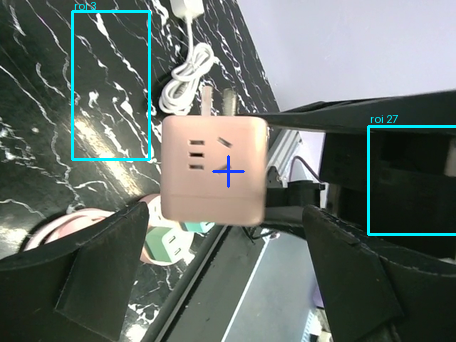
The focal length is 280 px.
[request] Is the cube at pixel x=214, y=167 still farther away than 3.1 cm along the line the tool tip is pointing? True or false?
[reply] false
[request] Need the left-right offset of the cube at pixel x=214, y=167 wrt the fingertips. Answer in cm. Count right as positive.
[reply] -0.5
